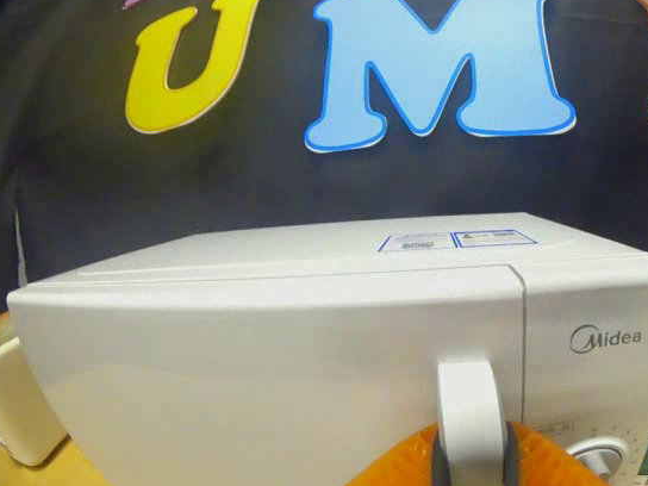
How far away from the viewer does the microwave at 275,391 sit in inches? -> about 5.6 inches
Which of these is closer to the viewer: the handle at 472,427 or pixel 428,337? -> the handle at 472,427
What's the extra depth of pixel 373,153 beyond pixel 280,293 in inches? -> about 13.5 inches
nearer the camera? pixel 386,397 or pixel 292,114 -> pixel 386,397
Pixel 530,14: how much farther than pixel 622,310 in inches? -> about 11.2 inches
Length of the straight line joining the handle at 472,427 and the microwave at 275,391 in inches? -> about 3.0 inches
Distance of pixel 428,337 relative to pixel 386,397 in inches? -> about 1.3 inches
